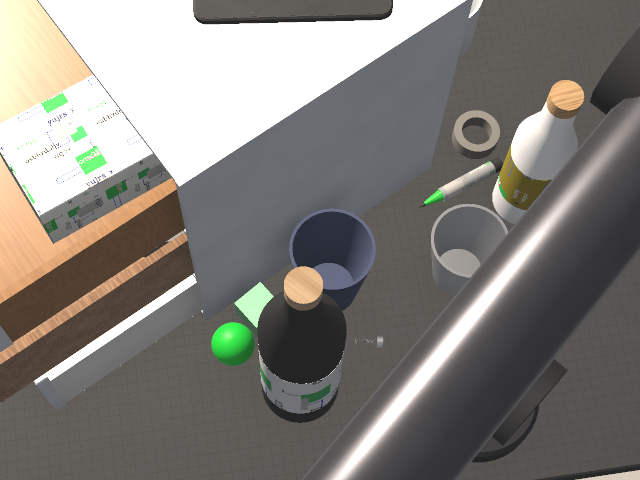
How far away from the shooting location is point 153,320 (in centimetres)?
116.1

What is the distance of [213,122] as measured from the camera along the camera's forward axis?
0.94 m

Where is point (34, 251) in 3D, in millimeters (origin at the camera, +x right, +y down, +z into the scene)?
(-236, 10, 1012)

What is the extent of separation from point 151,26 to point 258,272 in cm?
32.3

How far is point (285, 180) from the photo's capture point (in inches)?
41.45

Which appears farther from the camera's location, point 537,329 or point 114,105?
point 114,105

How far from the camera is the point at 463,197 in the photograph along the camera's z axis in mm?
1287

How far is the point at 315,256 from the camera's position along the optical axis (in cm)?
123.1

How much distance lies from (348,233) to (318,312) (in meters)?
0.23

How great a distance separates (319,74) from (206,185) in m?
0.12

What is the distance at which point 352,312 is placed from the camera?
1238 mm

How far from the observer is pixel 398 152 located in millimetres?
1188

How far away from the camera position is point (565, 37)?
1361 mm

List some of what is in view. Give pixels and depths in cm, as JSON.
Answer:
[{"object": "cup", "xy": [463, 243], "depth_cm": 125.1}, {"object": "ball", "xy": [233, 344], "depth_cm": 118.0}]

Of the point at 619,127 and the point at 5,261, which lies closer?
the point at 619,127

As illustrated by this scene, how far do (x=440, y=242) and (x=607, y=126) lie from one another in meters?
0.49

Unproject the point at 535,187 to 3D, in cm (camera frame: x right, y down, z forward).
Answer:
(20.9, -5.1, 118.7)

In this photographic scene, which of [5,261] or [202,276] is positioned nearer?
[5,261]
